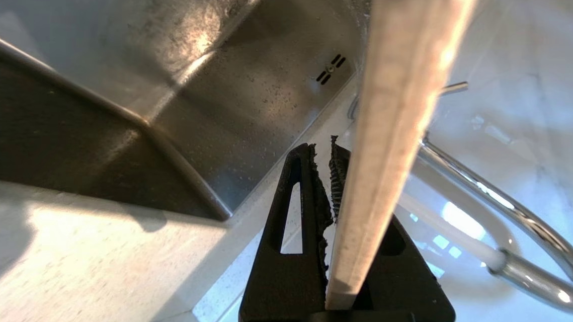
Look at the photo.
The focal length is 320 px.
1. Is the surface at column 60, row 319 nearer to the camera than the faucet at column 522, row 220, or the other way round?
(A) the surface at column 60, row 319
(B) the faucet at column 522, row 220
A
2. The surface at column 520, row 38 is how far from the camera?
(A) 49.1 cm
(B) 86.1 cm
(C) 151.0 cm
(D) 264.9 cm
A
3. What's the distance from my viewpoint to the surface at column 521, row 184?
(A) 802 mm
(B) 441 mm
B
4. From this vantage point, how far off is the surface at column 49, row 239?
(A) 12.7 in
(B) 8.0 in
B
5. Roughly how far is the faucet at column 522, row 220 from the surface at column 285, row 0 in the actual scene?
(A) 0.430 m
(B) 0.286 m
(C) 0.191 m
A
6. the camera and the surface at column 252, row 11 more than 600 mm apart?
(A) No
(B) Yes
A
